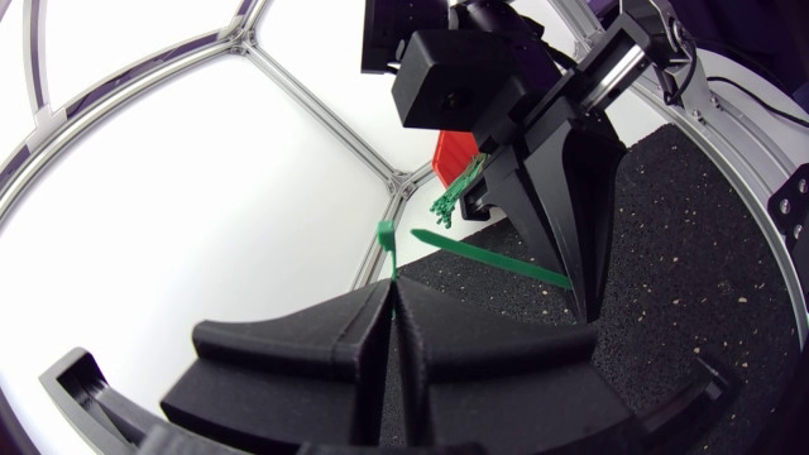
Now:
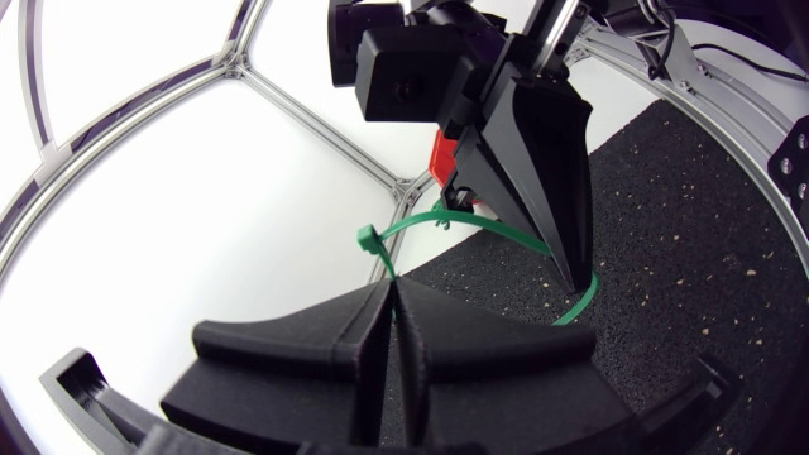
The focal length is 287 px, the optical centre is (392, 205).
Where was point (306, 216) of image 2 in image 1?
[301, 201]
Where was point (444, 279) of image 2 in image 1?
[439, 277]
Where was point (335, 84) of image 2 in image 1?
[363, 69]
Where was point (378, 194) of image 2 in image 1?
[374, 185]
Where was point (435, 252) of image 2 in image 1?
[430, 249]
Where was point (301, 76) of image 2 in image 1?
[307, 58]
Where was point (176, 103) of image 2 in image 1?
[177, 74]
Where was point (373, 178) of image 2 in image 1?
[370, 168]
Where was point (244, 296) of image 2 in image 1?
[233, 279]
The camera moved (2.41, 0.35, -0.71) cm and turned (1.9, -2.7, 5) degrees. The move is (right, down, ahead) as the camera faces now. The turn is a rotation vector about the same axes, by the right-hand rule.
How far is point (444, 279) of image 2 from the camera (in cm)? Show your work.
Match in image 1: (439, 277)
Lens distortion: small
With the camera's turn undone = (439, 277) rotated by (-1.9, 2.7, -5) degrees = (460, 283)
Parallax in x = 460 - 444 = 16 px
Pixels from centre = 460 - 392 = 68 px
Depth = (focal length * move right - pixels from centre * move ahead) / parallax = (287 * 2.41 - 68 * (-0.71)) / 16 = (691.67 - (-48.28)) / 16 = 739.95 / 16 = 46.2 cm
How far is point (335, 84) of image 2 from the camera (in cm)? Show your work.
Match in image 1: (363, 69)
Lens distortion: too large to triangulate
Estimated depth: about 18.4 cm
